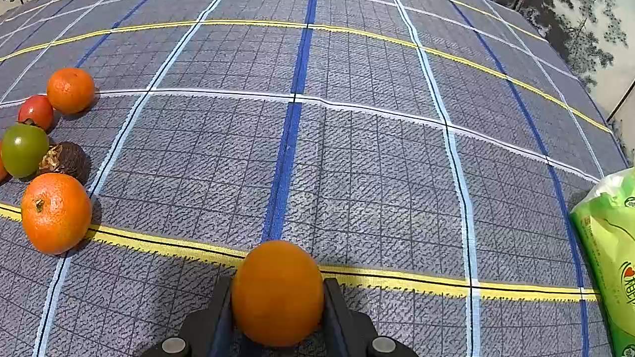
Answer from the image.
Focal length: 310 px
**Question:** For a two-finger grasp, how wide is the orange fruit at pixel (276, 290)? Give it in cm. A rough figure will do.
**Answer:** 3

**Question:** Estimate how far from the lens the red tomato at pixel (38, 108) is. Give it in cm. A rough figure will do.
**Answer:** 16

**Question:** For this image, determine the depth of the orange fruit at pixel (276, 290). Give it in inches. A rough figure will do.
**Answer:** 4

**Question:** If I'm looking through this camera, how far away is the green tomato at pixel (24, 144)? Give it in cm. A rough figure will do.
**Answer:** 14

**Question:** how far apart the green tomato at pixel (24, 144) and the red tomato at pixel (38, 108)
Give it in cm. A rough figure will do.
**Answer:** 4

